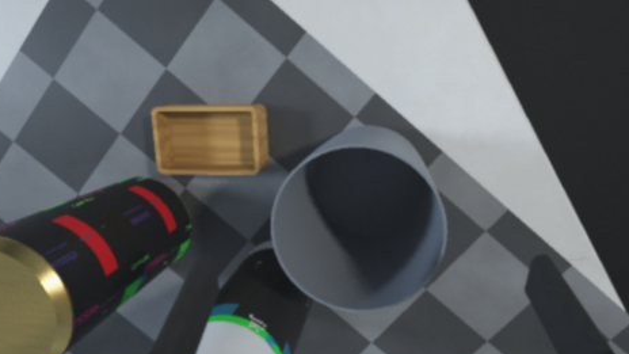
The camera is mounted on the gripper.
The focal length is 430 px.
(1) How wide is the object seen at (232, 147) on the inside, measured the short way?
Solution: 3.6 centimeters.
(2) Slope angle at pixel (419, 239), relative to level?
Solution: 89 degrees.
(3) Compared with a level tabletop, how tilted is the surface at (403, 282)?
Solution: 90 degrees.
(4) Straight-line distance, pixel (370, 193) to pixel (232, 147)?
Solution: 9.5 centimeters.
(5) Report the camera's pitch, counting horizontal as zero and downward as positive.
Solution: 74 degrees.
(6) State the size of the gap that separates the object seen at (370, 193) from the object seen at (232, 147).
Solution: 3.0 centimeters.
